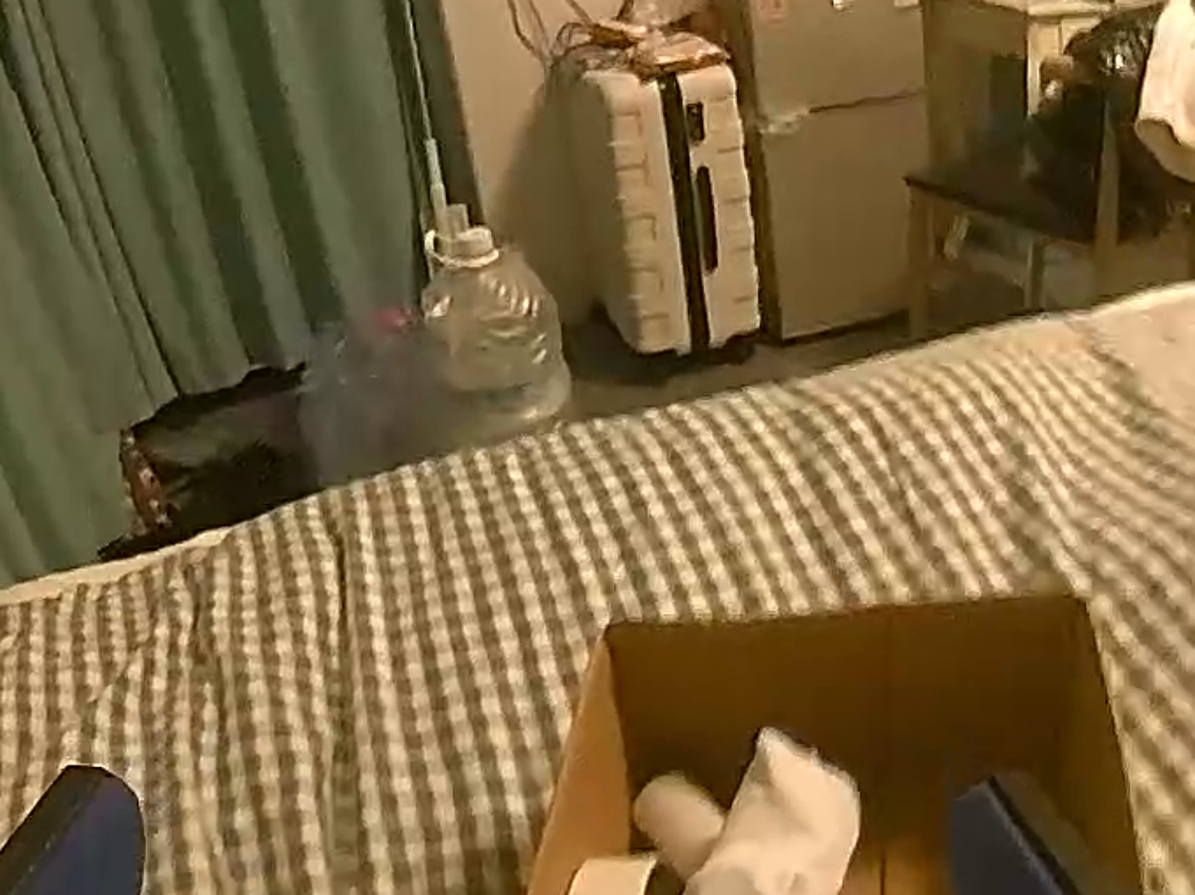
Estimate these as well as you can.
Which way does the open cardboard box at 1027,671 travel if it's shoved outward, away from the photo's middle, left or right?
(a) left (b) right
(b)
Would a gripper nudging the open cardboard box at 1027,671 straight to the image's closest side edge push it right or left?
(a) left (b) right
(b)
